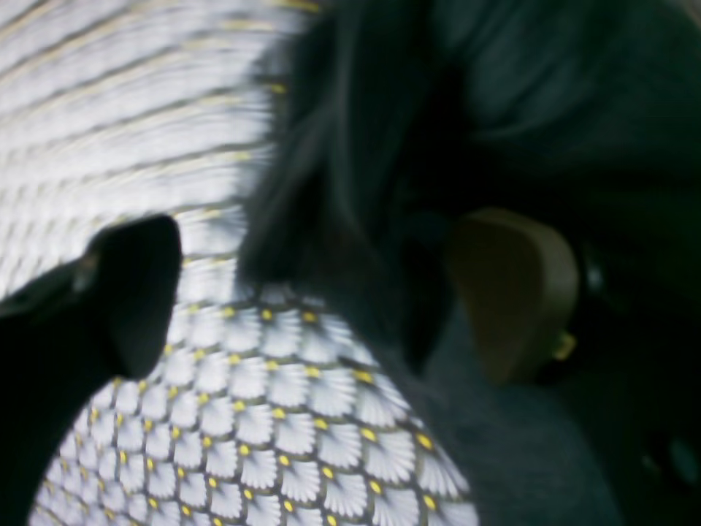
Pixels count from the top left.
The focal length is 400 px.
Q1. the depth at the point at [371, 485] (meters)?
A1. It's 0.187 meters away.

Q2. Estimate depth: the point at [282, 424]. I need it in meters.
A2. Roughly 0.201 meters from the viewpoint.

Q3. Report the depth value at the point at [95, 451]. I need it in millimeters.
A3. 271 millimeters, roughly.

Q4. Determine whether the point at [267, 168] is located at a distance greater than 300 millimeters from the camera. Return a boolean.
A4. false

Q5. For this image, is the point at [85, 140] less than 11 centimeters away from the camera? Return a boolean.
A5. false

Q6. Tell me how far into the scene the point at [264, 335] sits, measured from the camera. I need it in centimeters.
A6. Approximately 19.7 centimeters.

